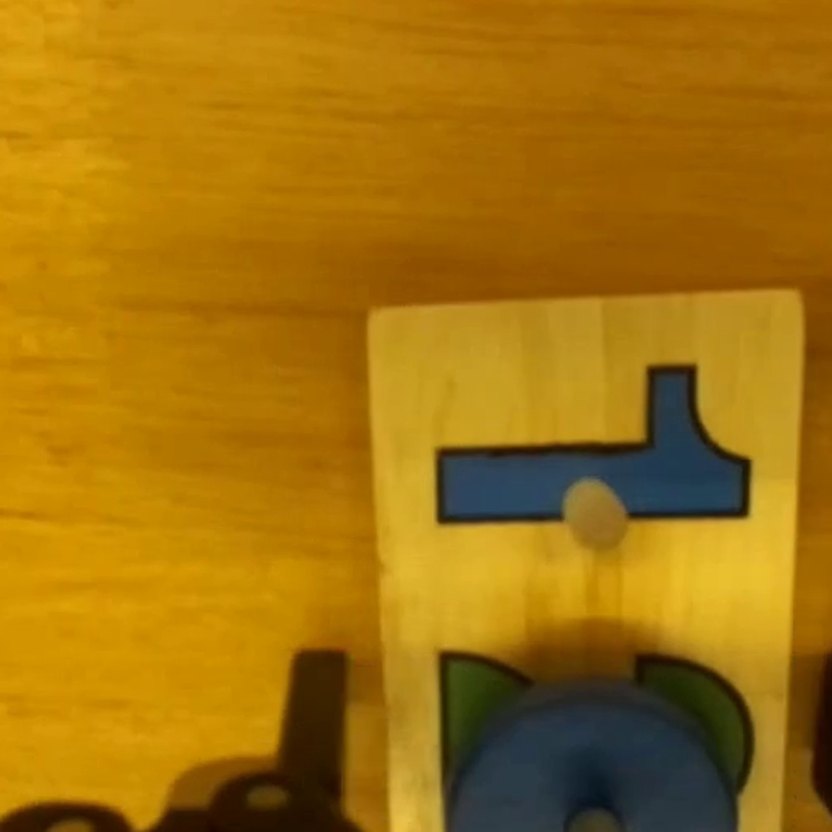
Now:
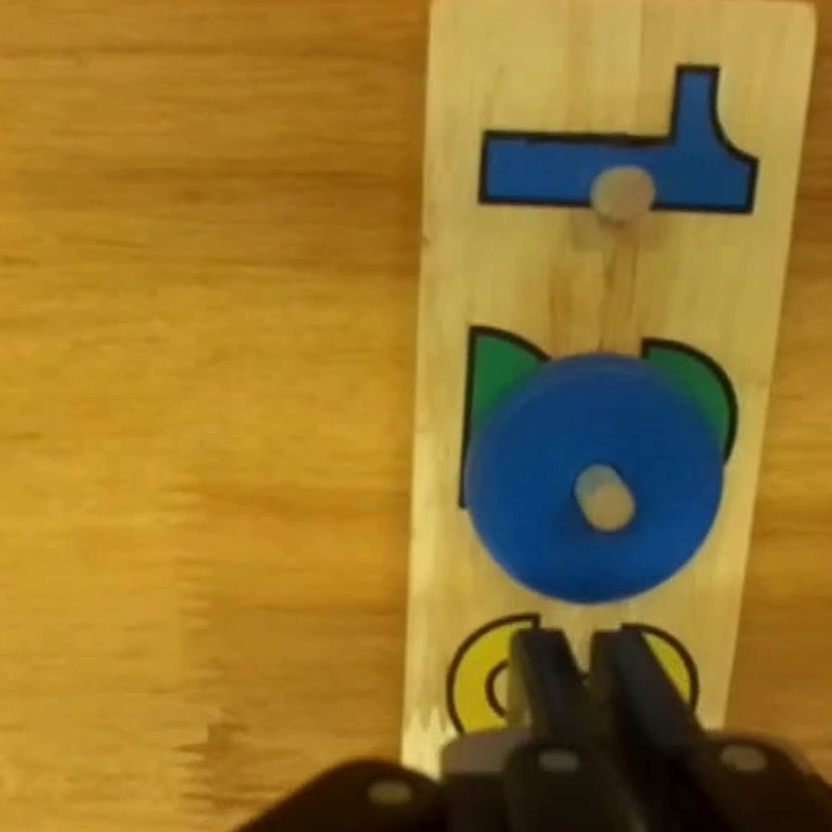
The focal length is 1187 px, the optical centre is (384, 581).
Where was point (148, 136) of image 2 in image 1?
[274, 401]
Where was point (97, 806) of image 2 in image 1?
out of view
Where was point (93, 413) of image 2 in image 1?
[186, 685]
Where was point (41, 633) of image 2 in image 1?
out of view
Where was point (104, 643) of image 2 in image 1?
out of view
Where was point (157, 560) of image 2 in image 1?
out of view
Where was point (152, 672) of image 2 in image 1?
out of view
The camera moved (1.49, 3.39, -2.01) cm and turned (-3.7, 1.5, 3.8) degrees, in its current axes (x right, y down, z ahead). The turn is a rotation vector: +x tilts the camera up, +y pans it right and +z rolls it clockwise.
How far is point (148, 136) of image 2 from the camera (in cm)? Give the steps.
Same point in image 1: (274, 401)
Lens distortion: small
Without the rotation = (274, 401) rotated by (3.7, -1.5, -3.8) degrees = (227, 330)
Shift in y = 330 - 136 = 194 px
Pixels from centre = 330 - 581 = -251 px
Depth = (focal length * move down - pixels from centre * move ahead) / shift = (1187 * 3.39 - (-251) * (-2.01)) / 194 = (4023.93 - 504.51) / 194 = 3519.42 / 194 = 18.1 cm
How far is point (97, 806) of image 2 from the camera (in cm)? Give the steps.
Same point in image 1: out of view, so can't triangulate
Depth by eye ≈ 22.1 cm
